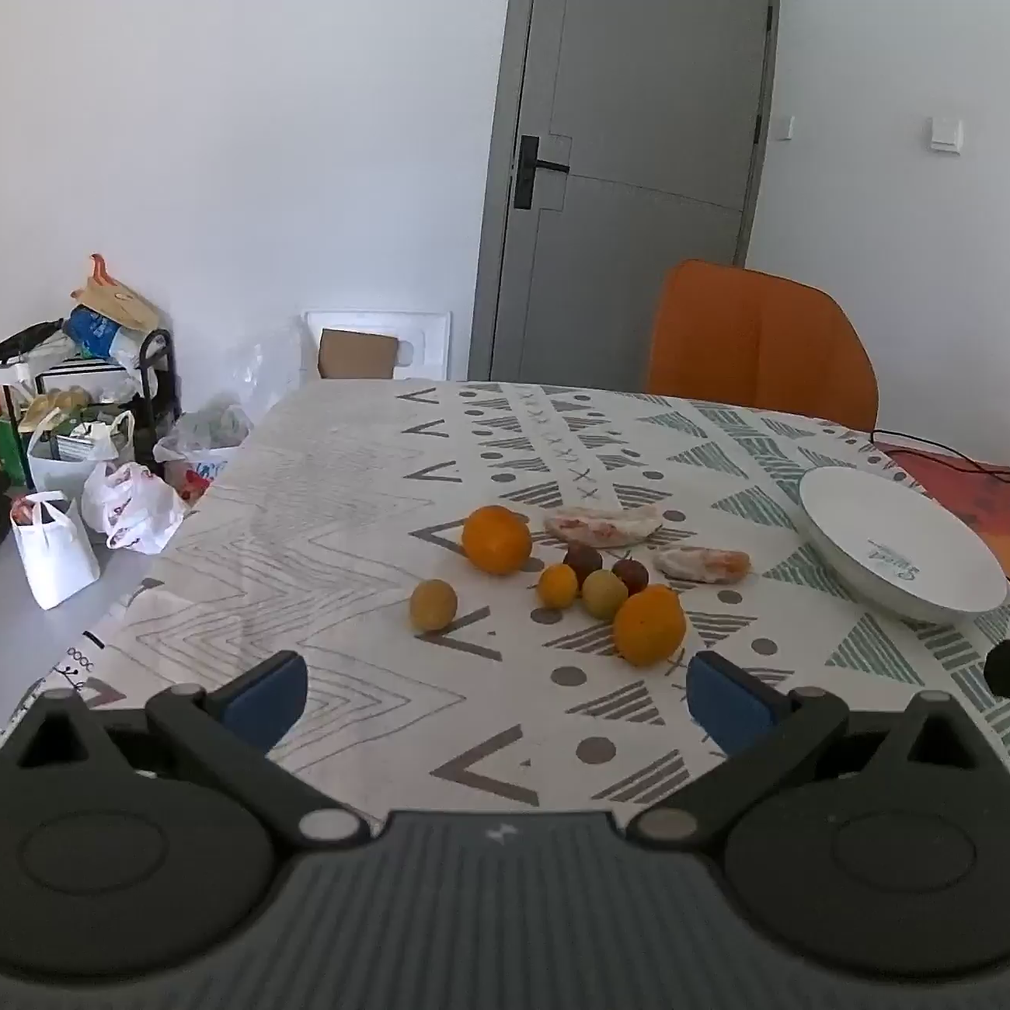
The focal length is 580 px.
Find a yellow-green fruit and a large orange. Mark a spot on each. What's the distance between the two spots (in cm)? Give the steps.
Yellow-green fruit: at (434, 601), depth ≈ 29.4 cm
Large orange: at (495, 534), depth ≈ 33.1 cm
Difference in the image plane ≈ 4.5 cm
Depth difference = 33.1 − 29.4 = 3.7 cm
Straight-line distance = √(difference in the image plane² + depth difference²) = √(4.5² + 3.7²) = 5.8 cm
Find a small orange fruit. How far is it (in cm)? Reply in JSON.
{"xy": [650, 625], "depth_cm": 28.3}
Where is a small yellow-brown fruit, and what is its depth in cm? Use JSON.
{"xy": [559, 583], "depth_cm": 31.9}
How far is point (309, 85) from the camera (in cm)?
126.0
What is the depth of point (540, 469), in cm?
44.7
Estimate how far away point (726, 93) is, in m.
1.367
